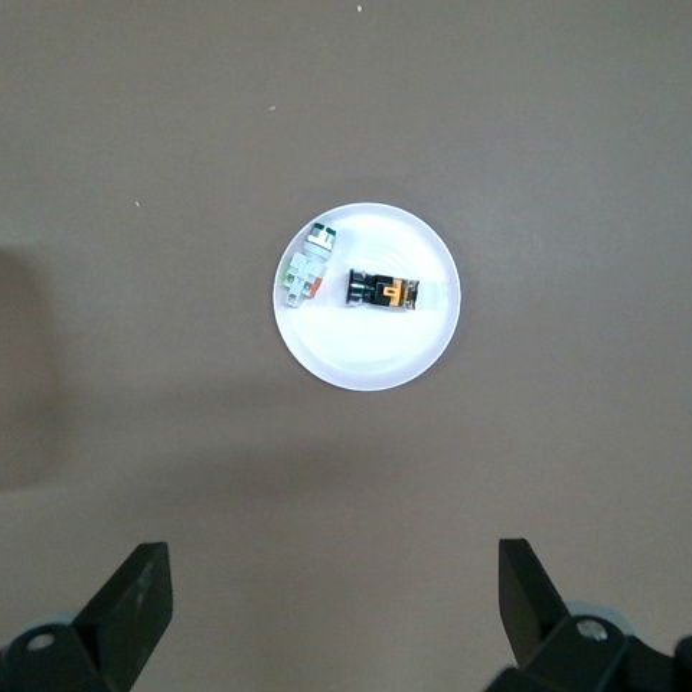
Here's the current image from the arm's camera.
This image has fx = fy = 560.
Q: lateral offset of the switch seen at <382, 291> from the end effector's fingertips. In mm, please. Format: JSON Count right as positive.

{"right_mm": 25}

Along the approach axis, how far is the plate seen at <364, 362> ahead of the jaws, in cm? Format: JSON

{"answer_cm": 40.9}

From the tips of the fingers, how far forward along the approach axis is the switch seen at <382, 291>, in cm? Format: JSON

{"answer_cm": 37.5}

